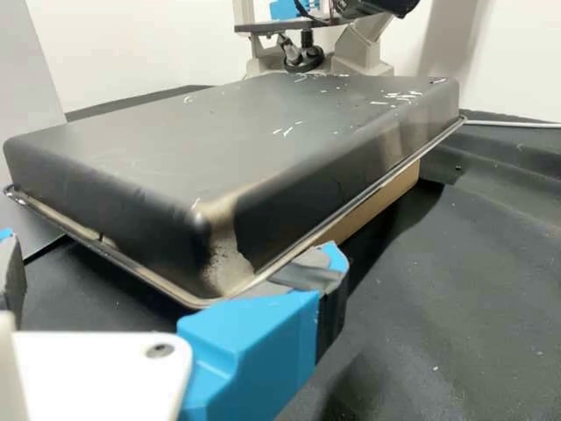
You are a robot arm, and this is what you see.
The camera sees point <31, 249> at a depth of 0.382 metres.
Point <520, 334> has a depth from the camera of 0.241 metres.
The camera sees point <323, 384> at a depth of 0.225 metres.
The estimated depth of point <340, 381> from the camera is 0.225 metres.
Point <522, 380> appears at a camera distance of 0.215 metres.
